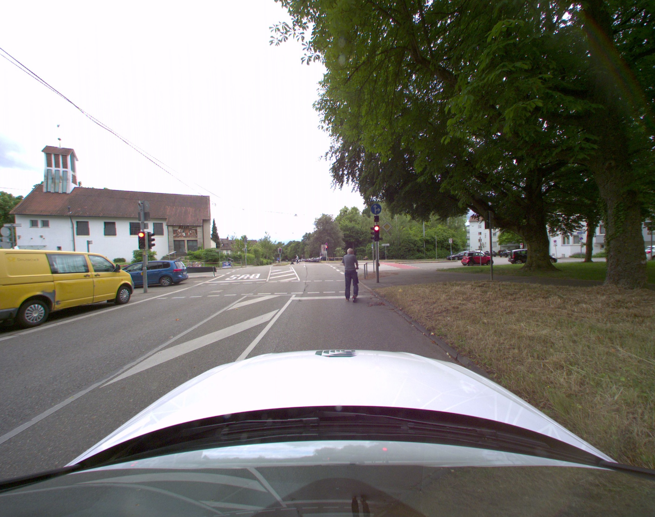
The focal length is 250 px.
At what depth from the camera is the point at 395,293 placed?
812 centimetres

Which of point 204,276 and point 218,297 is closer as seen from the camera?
point 218,297

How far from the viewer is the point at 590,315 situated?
13.5 feet

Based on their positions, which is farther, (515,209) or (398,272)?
(398,272)

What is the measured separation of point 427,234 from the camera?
44075mm

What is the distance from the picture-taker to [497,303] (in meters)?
5.49

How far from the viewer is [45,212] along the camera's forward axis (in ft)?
120

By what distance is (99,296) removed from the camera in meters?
8.06

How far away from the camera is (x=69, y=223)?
124 feet

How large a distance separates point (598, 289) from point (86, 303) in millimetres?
13856

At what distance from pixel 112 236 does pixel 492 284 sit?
52.7 metres

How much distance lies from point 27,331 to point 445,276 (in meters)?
16.4

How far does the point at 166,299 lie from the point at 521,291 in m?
12.1

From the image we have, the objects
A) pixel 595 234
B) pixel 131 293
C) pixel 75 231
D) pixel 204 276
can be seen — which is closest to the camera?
pixel 131 293

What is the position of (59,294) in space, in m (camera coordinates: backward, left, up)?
(-6.71, 7.48, -1.02)

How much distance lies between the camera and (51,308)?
6.54m

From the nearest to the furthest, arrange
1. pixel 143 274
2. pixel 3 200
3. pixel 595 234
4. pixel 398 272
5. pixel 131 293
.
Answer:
pixel 131 293 < pixel 143 274 < pixel 398 272 < pixel 595 234 < pixel 3 200

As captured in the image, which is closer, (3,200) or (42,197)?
(42,197)

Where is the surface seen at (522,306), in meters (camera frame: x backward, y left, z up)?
(-5.11, -3.97, -1.02)

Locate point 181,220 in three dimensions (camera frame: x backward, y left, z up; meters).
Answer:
(-43.44, 26.62, 6.39)

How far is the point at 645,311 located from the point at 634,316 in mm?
652

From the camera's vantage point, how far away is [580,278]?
9.74m

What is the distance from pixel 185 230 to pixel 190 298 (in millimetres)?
39843
